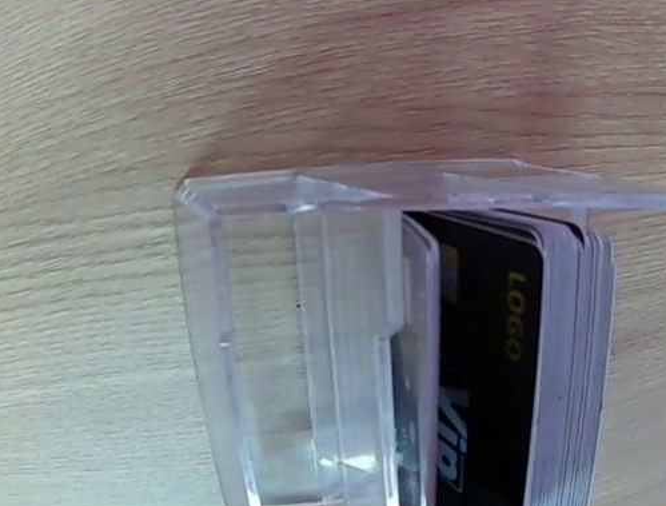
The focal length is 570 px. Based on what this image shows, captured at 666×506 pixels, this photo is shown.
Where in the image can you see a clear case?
(256, 343)

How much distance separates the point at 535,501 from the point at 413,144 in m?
0.095

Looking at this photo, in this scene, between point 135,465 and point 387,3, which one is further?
point 135,465

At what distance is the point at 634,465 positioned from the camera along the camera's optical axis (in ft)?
0.572

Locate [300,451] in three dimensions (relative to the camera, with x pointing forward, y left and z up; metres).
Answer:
(0.164, 0.011, -0.060)

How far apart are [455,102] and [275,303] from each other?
7.3 cm

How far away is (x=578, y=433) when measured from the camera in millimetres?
87

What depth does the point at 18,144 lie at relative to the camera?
0.140 m

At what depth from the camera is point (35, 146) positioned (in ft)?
0.461

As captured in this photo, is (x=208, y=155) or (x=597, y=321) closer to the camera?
(x=597, y=321)

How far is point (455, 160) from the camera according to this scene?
0.149 m

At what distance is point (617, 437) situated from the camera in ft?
0.560

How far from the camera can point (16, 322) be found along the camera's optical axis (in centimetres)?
15.0

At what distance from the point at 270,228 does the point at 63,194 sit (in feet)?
0.202

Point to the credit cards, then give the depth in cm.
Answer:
[563,397], 8.6 cm

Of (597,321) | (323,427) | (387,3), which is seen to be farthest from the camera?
(323,427)

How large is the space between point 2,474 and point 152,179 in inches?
4.79

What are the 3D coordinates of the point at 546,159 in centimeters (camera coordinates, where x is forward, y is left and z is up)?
(14.9, -5.9, 2.7)

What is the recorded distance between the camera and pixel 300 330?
15.6 centimetres
